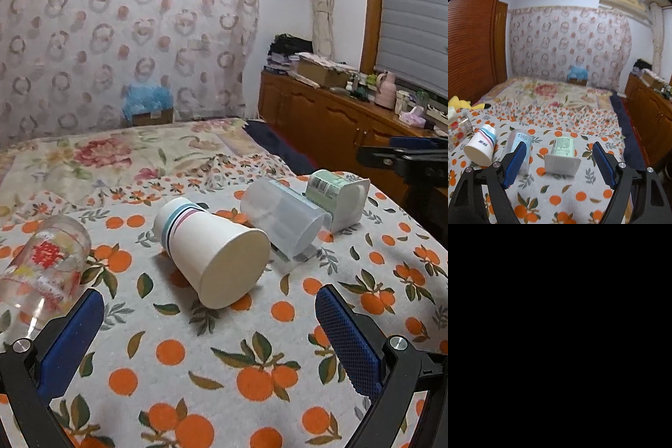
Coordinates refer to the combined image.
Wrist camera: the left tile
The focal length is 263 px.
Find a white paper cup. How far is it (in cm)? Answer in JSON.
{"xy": [211, 251], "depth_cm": 17.1}
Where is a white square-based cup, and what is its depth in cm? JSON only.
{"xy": [339, 196], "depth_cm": 26.3}
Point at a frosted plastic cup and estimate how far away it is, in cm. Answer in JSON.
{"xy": [282, 220], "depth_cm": 23.6}
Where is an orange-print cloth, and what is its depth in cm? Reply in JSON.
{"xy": [211, 373], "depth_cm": 15.9}
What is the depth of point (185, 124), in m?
1.377
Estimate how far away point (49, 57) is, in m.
1.368
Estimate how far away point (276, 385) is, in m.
0.151
